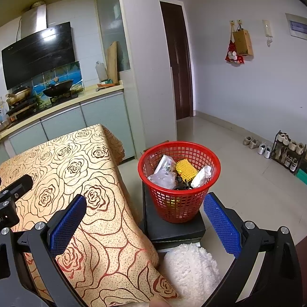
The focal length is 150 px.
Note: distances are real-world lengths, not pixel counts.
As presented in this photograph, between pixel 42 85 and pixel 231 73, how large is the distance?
7.544 feet

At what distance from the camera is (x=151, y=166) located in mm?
418

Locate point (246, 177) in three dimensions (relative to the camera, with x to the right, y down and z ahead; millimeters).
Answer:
(846, 217, 1112)

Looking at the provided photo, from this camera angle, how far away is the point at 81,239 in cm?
19.4

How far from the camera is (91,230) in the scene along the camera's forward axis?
0.691 feet

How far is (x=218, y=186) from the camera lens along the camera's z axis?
1.094m

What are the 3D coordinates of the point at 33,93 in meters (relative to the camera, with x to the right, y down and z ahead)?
(-1.310, -0.678, 1.096)

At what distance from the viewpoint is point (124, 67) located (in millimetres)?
983

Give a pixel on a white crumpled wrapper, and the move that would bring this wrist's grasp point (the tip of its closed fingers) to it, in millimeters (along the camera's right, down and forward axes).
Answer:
(202, 177), offset (132, 23, 229)

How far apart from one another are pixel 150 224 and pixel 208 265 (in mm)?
225

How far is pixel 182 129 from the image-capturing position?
6.712 feet

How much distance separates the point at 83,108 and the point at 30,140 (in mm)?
536

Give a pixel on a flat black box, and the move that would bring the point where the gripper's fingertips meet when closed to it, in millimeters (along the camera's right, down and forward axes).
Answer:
(170, 231), offset (58, 190, 251)

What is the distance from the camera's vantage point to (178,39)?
1678mm

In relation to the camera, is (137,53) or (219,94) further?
(219,94)

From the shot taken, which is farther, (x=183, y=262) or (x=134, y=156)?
(x=134, y=156)

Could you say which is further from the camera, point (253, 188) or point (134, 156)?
point (134, 156)

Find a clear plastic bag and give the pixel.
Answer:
(163, 175)

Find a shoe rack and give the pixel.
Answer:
[288, 151]

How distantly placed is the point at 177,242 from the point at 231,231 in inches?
15.64

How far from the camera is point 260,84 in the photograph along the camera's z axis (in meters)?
1.207
